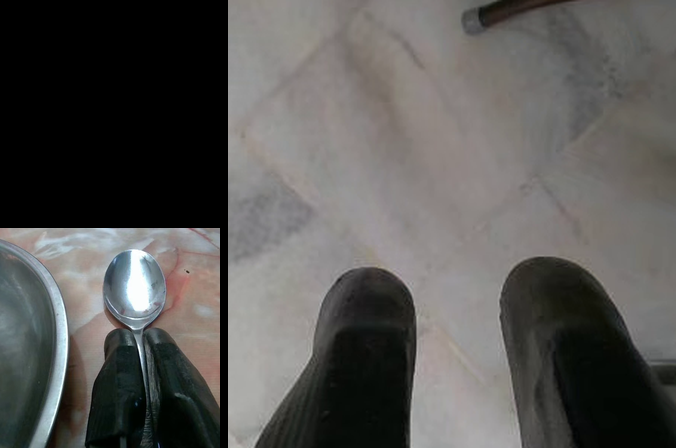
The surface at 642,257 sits 25.4 inches from the camera.
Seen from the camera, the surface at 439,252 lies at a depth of 25.7 inches.
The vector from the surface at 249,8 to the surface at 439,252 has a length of 14.1 inches.
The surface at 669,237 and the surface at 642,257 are 1.3 inches apart.
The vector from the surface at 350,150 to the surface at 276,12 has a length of 7.3 inches.
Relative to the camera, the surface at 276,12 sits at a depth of 27.6 inches.
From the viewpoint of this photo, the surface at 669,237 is 25.5 inches away.
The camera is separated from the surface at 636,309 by 25.1 inches.
